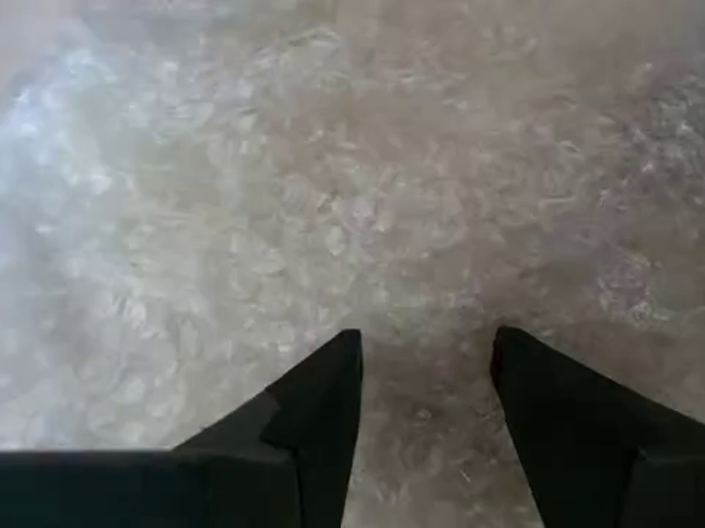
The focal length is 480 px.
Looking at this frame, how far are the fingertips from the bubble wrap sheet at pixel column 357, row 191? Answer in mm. 45mm
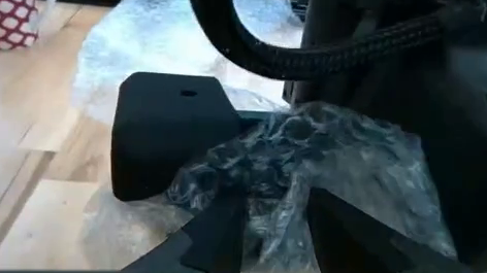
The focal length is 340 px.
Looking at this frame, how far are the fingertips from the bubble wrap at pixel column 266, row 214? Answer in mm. 6mm
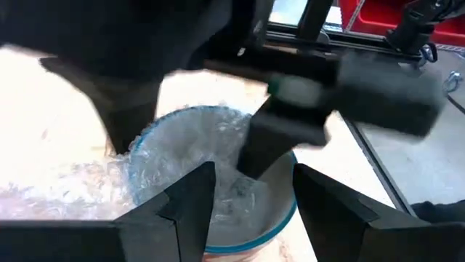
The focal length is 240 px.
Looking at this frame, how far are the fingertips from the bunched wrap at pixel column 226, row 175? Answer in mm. 15mm
